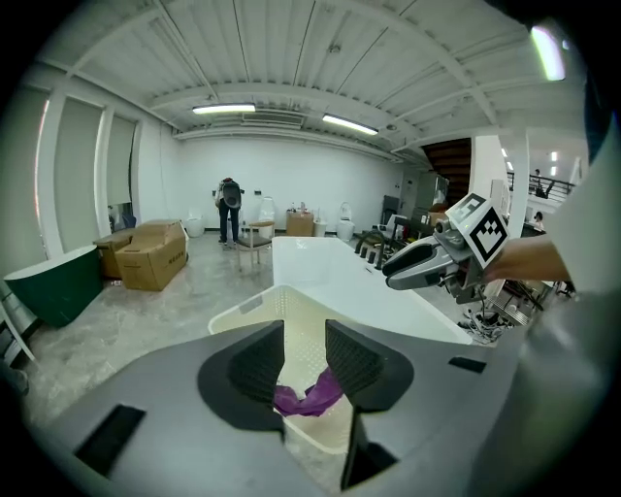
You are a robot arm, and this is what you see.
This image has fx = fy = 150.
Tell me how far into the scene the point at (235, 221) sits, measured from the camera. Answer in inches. 112.7 inches
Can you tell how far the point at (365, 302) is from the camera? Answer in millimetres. 1060 millimetres
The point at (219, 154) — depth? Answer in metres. 3.289 metres
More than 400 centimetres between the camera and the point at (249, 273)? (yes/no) no
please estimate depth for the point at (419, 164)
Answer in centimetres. 399.3 centimetres
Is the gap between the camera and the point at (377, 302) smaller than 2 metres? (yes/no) yes
